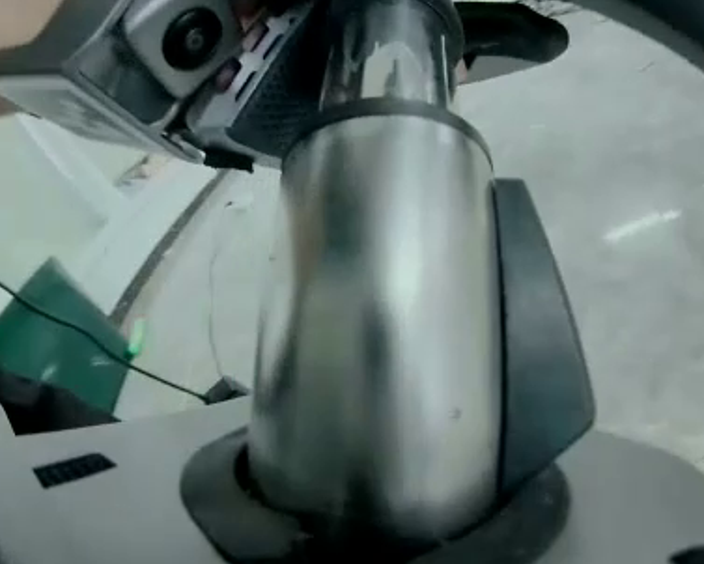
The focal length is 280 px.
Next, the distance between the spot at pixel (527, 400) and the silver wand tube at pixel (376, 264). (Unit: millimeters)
I'd say 94 mm.
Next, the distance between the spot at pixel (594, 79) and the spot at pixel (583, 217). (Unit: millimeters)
I'd say 737 mm.
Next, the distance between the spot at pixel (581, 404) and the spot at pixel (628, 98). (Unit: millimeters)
I'd say 979 mm.
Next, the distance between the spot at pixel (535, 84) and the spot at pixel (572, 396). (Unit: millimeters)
I'd say 1230 mm.
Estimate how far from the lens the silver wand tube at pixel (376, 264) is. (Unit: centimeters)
The depth is 11.4 cm.
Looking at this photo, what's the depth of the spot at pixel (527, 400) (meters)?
0.113 m, roughly.
